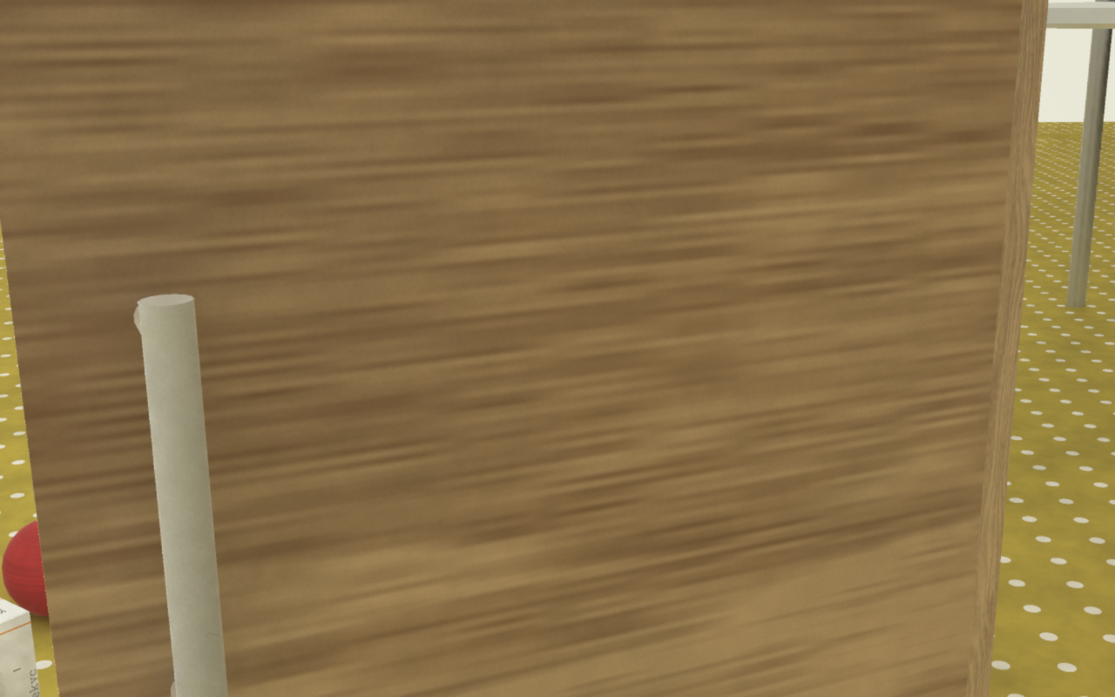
Need the camera-distance difference: pixel <33, 567> minus pixel <94, 489>. Tell me briefly. Pixel <33, 567> is farther from the camera than pixel <94, 489> by 68.1 cm.
Need the camera-distance difference: pixel <1, 546> minus pixel <474, 445>. Tell me briefly. Pixel <1, 546> is farther from the camera than pixel <474, 445> by 81.6 cm.
Need the camera-distance difference: pixel <37, 599> minus pixel <488, 344>. Tell me briefly. Pixel <37, 599> is farther from the camera than pixel <488, 344> by 65.4 cm.
Need depth of pixel <402, 469> from the camera. Tell me briefly. Seen from the camera, pixel <402, 469> lies at a depth of 32.5 cm.
